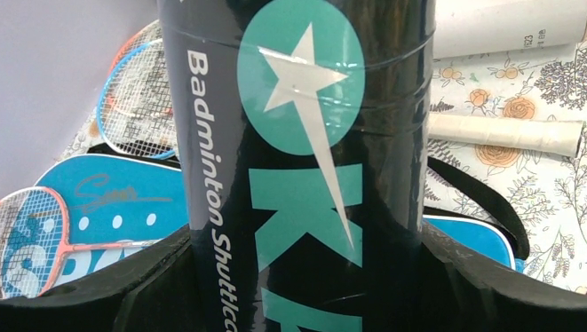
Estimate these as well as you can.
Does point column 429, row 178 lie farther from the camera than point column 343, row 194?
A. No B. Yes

B. Yes

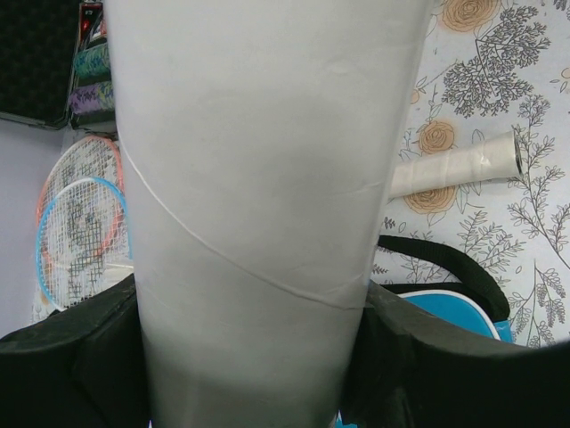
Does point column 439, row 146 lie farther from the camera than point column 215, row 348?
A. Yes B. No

A. Yes

